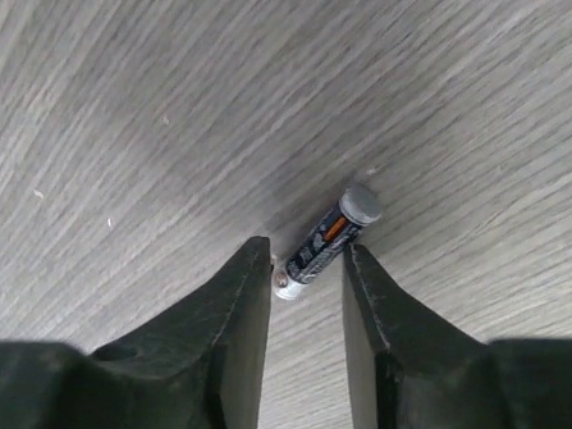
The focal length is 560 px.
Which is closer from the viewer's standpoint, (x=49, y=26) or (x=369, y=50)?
(x=369, y=50)

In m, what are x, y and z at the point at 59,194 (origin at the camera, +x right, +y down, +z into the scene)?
(-0.071, -0.007, 0.177)

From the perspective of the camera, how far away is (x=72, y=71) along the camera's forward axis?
0.145 m

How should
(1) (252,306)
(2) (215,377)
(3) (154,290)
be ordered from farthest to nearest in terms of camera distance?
(3) (154,290) → (1) (252,306) → (2) (215,377)

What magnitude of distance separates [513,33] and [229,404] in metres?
0.085

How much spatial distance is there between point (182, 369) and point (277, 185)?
3.38 inches

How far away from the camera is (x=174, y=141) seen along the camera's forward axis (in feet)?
0.487

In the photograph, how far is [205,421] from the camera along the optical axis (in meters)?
0.068

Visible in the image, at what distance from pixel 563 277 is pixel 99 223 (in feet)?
0.449

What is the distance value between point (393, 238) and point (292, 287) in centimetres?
3.4

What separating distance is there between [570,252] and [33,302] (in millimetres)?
191

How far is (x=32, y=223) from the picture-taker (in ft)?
0.625

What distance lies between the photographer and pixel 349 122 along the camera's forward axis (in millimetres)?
128

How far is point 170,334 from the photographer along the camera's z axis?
0.086m

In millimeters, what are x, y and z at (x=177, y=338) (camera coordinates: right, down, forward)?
(-16, 18, 84)

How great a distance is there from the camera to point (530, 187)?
0.123 meters

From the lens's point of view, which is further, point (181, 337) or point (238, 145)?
point (238, 145)

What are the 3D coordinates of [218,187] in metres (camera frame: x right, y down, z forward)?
(-0.018, -0.007, 0.153)

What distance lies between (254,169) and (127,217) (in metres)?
0.050

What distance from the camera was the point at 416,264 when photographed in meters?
0.148

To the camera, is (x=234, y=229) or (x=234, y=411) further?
(x=234, y=229)

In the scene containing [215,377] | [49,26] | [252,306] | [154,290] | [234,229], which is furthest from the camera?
[154,290]

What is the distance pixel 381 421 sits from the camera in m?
0.071
